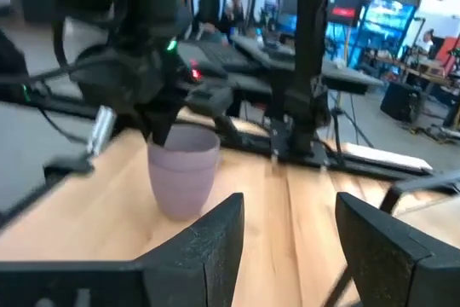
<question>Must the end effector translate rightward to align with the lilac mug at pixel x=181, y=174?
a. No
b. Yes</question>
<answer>a.</answer>
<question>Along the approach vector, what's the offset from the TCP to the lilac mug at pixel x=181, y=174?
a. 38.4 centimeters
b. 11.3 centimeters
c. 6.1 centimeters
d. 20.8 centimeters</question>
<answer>d.</answer>
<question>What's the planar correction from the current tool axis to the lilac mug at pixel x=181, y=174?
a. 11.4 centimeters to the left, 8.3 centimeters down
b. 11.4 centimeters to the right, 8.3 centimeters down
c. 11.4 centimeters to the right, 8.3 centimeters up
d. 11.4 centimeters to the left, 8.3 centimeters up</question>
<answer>a.</answer>
